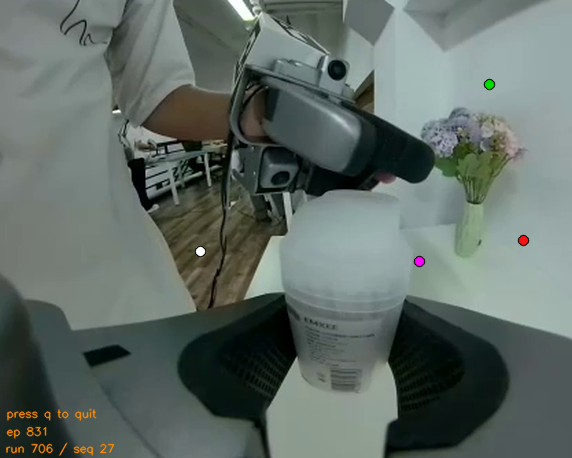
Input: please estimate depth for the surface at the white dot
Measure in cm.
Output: 245.3
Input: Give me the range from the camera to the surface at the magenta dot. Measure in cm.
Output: 38.1
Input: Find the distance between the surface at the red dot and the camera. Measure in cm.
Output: 27.0
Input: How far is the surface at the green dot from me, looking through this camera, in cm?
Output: 28.6
